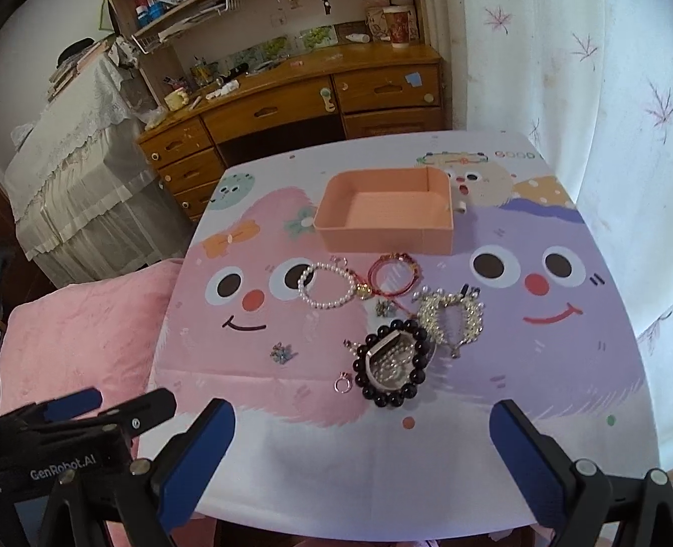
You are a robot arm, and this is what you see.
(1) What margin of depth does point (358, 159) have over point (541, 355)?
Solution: ~28.3 cm
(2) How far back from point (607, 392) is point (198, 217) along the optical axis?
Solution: ~115.8 cm
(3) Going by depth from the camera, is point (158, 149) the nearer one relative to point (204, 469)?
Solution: no
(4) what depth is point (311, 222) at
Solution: ~47.1 cm
